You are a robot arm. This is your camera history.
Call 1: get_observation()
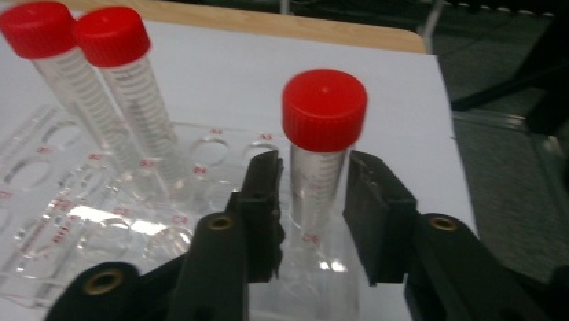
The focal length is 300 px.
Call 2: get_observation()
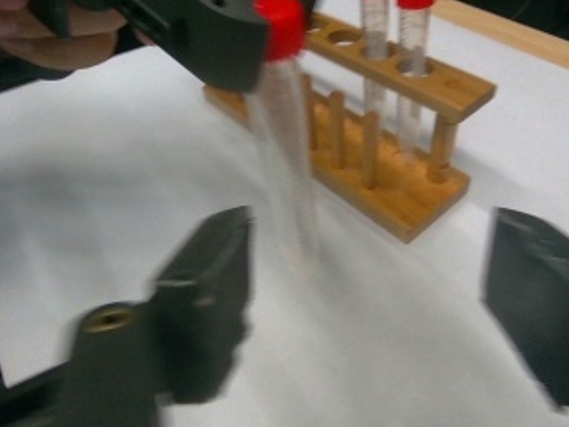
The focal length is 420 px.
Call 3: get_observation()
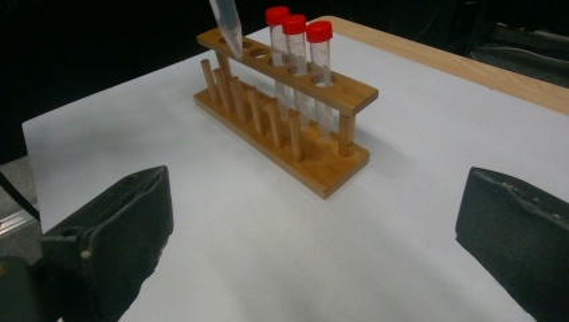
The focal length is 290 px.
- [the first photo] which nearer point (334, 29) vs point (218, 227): point (218, 227)
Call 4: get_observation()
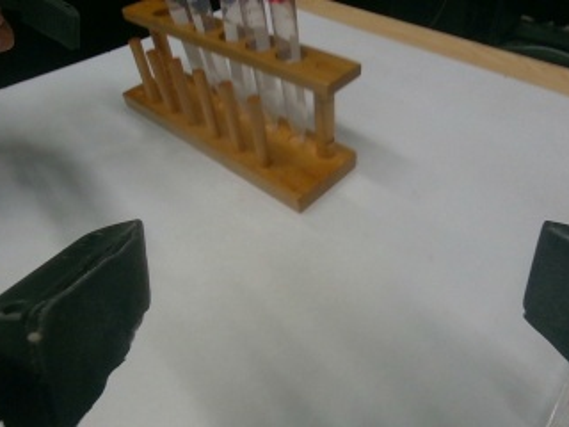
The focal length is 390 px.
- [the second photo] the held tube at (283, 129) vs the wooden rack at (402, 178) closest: held tube
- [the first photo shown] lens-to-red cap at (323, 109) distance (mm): 68
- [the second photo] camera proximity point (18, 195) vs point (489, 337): point (489, 337)
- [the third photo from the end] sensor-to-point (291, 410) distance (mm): 203
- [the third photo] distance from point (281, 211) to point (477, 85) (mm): 311
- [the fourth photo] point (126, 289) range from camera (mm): 77
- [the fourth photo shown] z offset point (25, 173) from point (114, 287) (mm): 264
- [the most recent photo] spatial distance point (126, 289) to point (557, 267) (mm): 85
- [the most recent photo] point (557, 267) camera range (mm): 75
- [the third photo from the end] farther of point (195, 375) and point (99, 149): point (99, 149)
